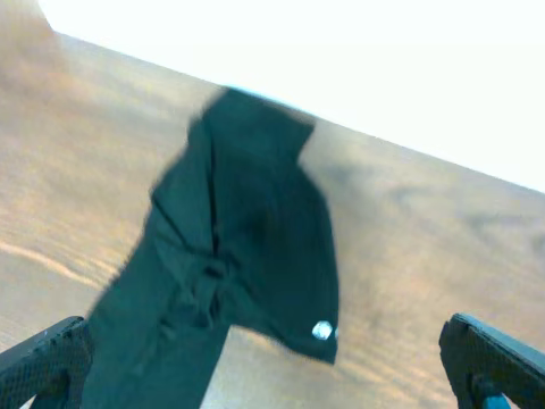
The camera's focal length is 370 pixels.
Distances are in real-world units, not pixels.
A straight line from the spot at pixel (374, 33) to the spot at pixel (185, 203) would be 0.301 m long.
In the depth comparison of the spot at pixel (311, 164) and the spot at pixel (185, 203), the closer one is the spot at pixel (185, 203).
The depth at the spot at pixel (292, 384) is 0.400 m.
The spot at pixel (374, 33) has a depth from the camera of 0.436 m.
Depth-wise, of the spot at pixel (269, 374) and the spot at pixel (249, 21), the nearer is the spot at pixel (269, 374).
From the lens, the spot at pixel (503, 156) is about 0.531 m away.
